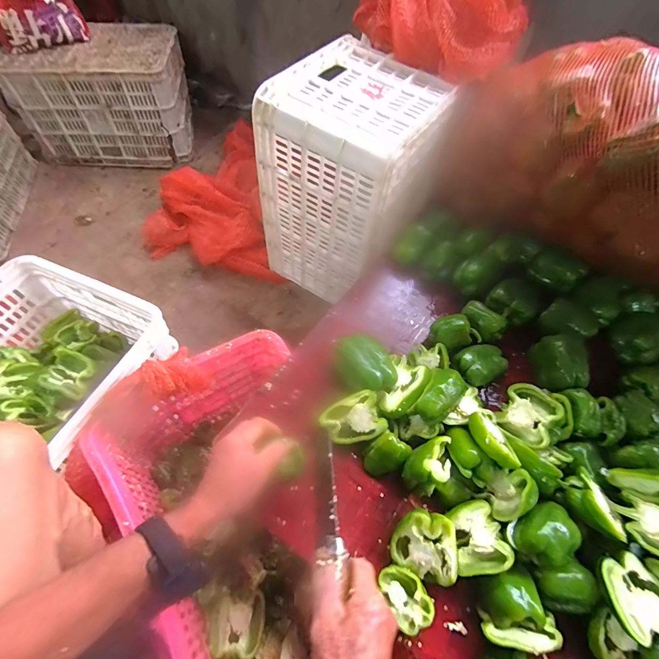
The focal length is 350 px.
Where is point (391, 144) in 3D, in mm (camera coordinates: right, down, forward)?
(105, -311, 596)

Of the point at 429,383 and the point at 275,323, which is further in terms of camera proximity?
the point at 275,323

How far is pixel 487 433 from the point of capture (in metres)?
0.487

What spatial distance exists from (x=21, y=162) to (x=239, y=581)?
4.716ft

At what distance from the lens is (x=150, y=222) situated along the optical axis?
1.098 metres

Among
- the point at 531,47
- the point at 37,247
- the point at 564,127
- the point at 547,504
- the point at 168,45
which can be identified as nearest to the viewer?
the point at 547,504

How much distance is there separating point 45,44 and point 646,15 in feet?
5.308

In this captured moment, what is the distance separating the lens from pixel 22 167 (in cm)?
117.8

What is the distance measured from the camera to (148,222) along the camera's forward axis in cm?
110.1

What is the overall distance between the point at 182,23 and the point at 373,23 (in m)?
1.174

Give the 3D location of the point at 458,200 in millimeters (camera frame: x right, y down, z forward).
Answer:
(254, -254, 697)

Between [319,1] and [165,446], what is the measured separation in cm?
139.1

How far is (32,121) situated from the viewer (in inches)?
46.05

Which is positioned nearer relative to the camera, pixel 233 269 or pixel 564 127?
pixel 564 127

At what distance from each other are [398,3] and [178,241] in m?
0.808

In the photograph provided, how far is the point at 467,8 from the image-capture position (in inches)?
24.77

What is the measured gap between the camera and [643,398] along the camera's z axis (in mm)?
541

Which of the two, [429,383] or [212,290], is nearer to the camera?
[429,383]

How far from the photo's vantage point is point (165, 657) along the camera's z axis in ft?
1.338

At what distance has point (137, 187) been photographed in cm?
124.6

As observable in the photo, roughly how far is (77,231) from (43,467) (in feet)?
3.254

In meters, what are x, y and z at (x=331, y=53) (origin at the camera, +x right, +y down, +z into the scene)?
(0.003, -0.563, 0.721)

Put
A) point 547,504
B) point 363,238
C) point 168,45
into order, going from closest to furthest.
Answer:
1. point 547,504
2. point 363,238
3. point 168,45
